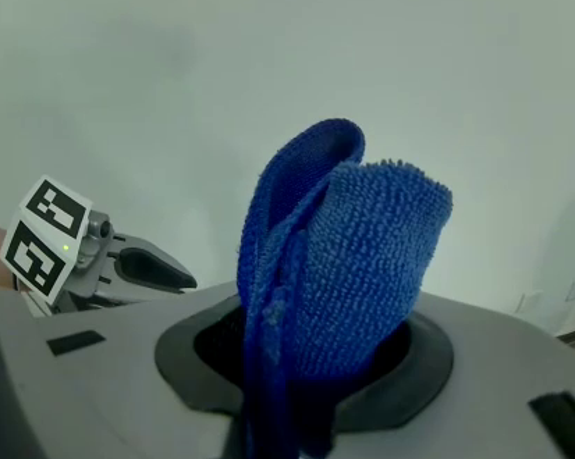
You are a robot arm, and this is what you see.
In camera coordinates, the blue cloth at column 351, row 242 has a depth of 5.2cm.
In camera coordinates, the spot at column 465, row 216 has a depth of 47.8cm.
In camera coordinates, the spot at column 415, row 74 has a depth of 36.5cm.
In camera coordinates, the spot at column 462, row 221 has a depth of 48.8cm.
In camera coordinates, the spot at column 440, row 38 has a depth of 29.3cm.
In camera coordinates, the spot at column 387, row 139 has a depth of 46.7cm.
